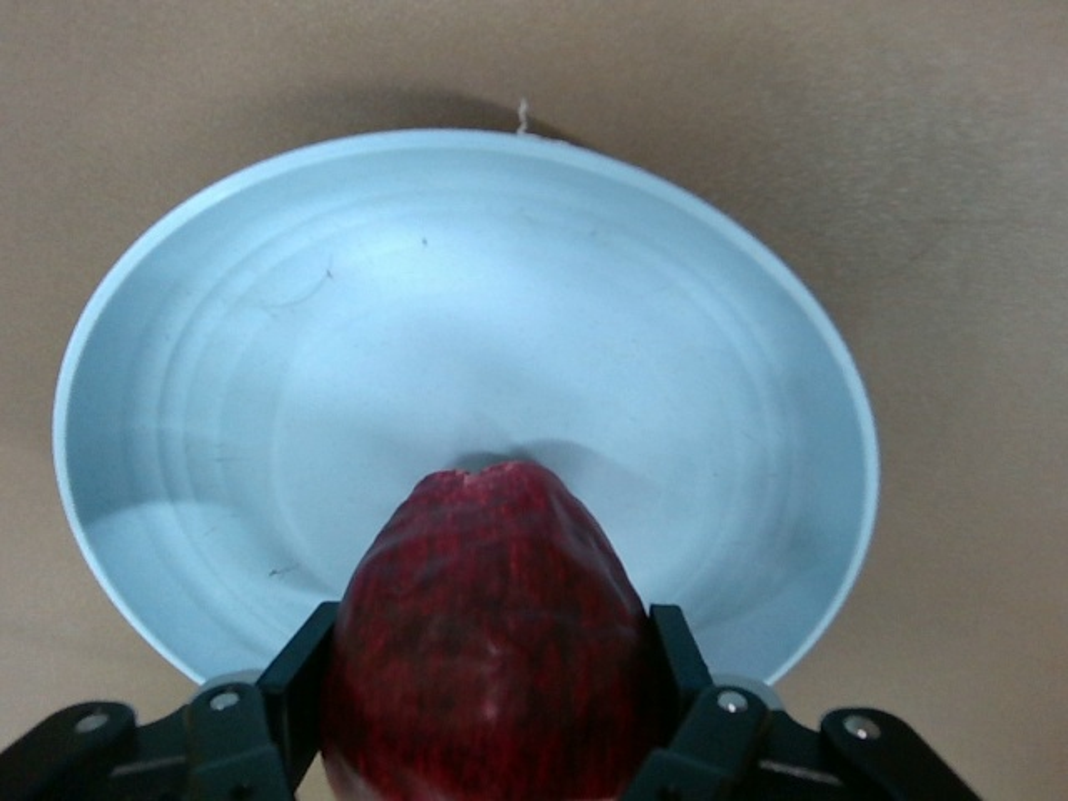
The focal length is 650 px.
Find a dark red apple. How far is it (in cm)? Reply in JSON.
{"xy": [491, 671], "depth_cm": 11.3}
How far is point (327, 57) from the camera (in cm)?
13.2
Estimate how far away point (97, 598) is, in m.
0.214
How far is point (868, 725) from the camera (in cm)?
10.1
